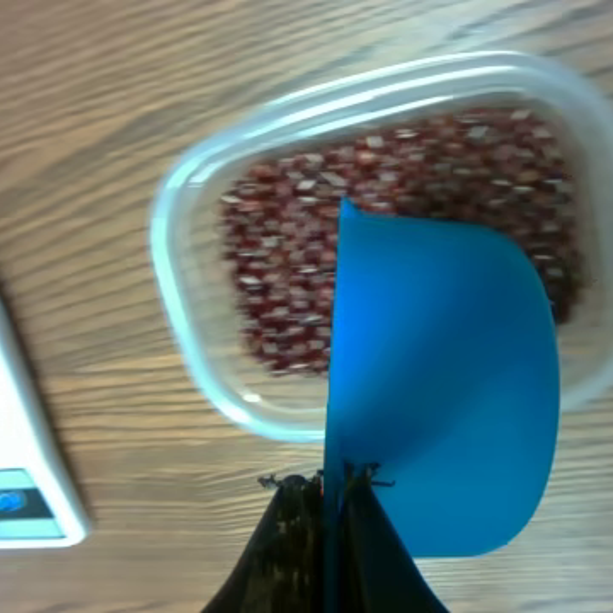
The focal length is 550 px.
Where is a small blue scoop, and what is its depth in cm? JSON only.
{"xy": [443, 372], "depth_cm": 10.0}
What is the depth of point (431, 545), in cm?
10.8
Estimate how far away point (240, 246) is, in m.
0.22
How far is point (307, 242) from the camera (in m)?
0.22
